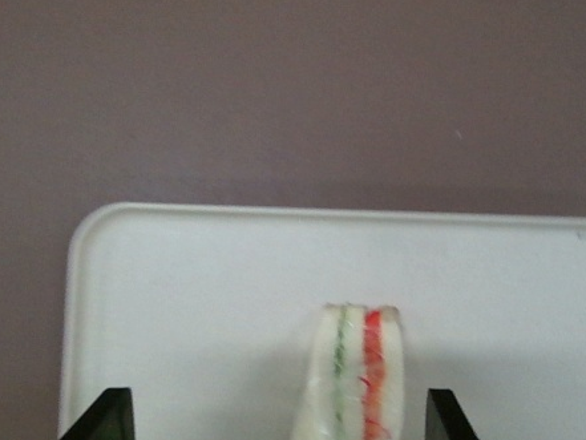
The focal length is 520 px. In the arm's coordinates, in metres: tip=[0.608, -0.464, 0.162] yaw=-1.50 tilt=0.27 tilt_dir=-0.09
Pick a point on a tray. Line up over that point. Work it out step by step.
Tray: at (199, 306)
Going straight down, the gripper lands at: (291, 342)
Gap right in the image: about -0.056 m
Gap up in the image: about 0.023 m
Image right, in the arm's axes = (cos(yaw), sin(yaw)) = (cos(-1.50), sin(-1.50)) = (0.071, -0.997)
Image up, in the arm's axes = (-sin(yaw), cos(yaw)) = (0.997, 0.071)
Move = gap right * image right + gap up * image up = -0.056 * (0.071, -0.997) + 0.023 * (0.997, 0.071) = (0.019, 0.057) m
Target = tip + move = (0.608, -0.464) + (0.019, 0.057) = (0.627, -0.407) m
Length of the move = sqrt(0.019^2 + 0.057^2) = 0.060 m
Already lined up (within 0.02 m)? 0.060 >= 0.02, so no
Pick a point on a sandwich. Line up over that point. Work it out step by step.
Sandwich: at (352, 426)
Going straight down, the gripper lands at: (291, 342)
Gap right in the image: about 0.034 m
Gap up in the image: about -0.042 m
Image right, in the arm's axes = (cos(yaw), sin(yaw)) = (cos(-1.50), sin(-1.50)) = (0.071, -0.997)
Image up, in the arm's axes = (-sin(yaw), cos(yaw)) = (0.997, 0.071)
Move = gap right * image right + gap up * image up = 0.034 * (0.071, -0.997) + (-0.042) * (0.997, 0.071) = (-0.039, -0.037) m
Target = tip + move = (0.608, -0.464) + (-0.039, -0.037) = (0.569, -0.501) m
Length of the move = sqrt((-0.039)^2 + (-0.037)^2) = 0.054 m
Already lined up (within 0.02 m)? 0.054 >= 0.02, so no
